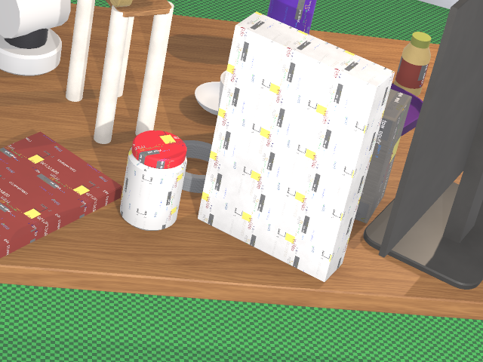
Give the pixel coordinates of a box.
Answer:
[293,144]

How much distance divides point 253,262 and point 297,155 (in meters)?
0.164

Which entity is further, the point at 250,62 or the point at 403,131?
the point at 403,131

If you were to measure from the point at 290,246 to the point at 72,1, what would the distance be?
235.9cm

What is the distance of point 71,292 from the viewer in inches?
116.87

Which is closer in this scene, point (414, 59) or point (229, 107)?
point (229, 107)

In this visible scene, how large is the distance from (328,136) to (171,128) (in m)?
0.395

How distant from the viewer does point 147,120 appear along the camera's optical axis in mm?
1985

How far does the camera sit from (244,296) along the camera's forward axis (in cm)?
178.1

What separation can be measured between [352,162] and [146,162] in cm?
26.2

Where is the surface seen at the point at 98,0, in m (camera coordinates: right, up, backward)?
(-0.412, 0.521, -4.050)

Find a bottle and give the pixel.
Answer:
(414, 63)

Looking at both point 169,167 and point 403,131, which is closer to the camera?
point 169,167

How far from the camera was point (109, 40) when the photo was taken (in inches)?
74.15

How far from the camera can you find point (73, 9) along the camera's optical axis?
7.473 ft

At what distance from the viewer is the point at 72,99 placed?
2.049 meters

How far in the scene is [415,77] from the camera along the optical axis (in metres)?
2.216

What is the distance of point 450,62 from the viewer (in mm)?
1552

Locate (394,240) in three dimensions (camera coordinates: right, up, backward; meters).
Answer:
(0.183, -0.072, -1.681)
